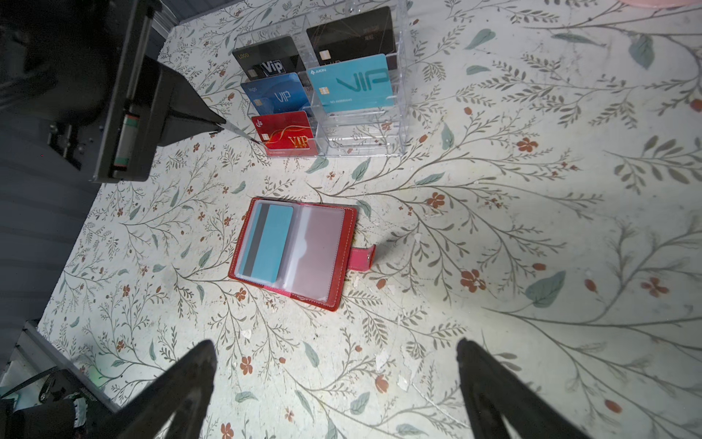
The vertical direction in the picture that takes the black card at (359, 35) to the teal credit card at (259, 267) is down.
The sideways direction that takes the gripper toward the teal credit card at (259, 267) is left.
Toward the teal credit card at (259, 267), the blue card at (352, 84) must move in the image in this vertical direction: down.
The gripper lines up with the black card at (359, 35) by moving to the right.
